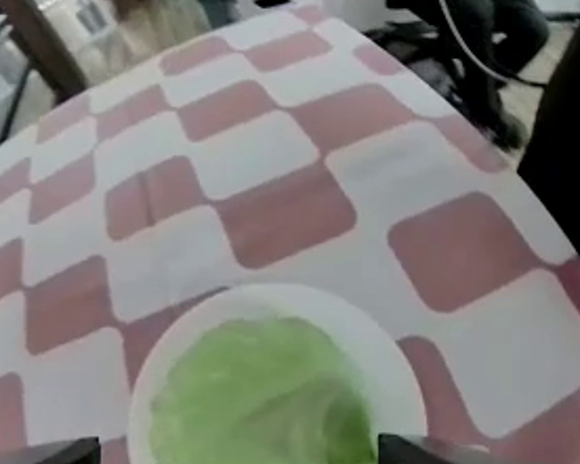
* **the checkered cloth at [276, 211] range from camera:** 8 inches
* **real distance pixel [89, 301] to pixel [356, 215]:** 7 inches
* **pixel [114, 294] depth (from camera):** 7 inches
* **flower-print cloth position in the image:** Not visible
